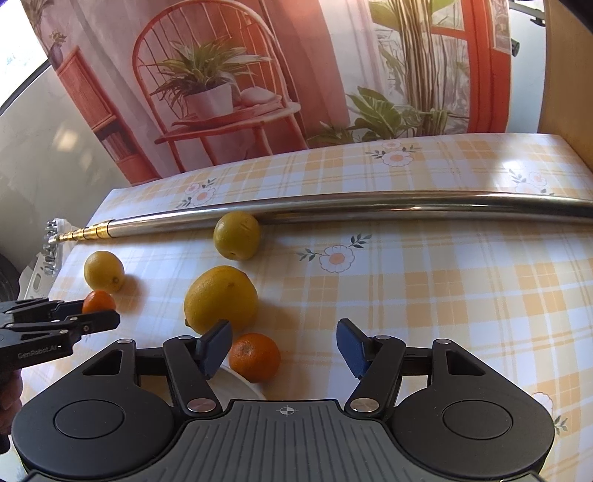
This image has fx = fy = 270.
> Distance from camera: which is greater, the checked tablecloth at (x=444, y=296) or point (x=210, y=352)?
The checked tablecloth at (x=444, y=296)
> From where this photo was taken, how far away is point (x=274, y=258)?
26.9 cm
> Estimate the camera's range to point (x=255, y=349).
18.6 cm
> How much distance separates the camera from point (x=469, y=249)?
20.5 cm
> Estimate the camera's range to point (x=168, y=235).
34.8 cm
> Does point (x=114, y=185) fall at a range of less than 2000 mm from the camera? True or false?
True
